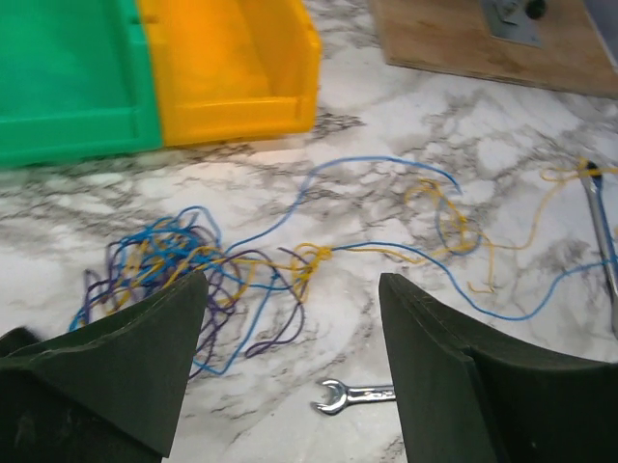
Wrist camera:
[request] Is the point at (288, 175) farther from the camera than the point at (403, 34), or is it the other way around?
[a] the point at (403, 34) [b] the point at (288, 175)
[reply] [a] the point at (403, 34)
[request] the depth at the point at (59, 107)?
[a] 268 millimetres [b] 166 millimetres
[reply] [a] 268 millimetres
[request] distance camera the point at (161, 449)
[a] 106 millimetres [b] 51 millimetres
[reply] [a] 106 millimetres
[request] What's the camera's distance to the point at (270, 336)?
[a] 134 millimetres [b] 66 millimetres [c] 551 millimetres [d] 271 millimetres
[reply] [d] 271 millimetres
